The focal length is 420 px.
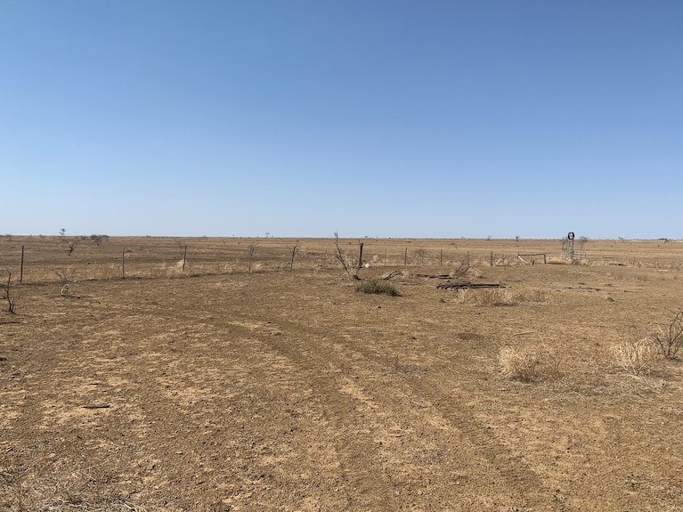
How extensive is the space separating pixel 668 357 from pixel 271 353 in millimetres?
7973

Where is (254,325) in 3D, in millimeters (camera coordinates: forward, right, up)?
(11513, -2375, -1902)

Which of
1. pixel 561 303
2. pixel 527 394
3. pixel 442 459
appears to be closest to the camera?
pixel 442 459

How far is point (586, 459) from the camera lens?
448 cm

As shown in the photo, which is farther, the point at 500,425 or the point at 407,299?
the point at 407,299

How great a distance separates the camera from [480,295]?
15811 mm

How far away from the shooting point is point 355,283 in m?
20.9

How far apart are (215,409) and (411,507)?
128 inches

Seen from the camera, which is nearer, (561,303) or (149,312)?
(149,312)

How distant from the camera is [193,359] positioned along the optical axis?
8.40 metres

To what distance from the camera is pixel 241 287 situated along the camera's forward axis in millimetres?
19399

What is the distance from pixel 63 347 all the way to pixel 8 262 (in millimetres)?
32806

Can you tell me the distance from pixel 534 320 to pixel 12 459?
478 inches

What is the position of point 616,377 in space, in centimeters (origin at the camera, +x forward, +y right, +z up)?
(715, 474, -209)

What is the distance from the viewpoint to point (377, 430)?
5.22 metres

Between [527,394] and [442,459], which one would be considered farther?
[527,394]

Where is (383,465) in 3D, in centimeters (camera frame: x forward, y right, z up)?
(439, 44, -219)

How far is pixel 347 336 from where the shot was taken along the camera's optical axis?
1038 centimetres

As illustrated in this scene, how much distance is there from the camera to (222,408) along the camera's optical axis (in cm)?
593

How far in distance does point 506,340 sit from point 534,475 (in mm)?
6085

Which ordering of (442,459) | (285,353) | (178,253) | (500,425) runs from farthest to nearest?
(178,253) > (285,353) > (500,425) > (442,459)

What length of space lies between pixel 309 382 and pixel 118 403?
282 centimetres

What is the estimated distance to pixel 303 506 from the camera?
372 centimetres
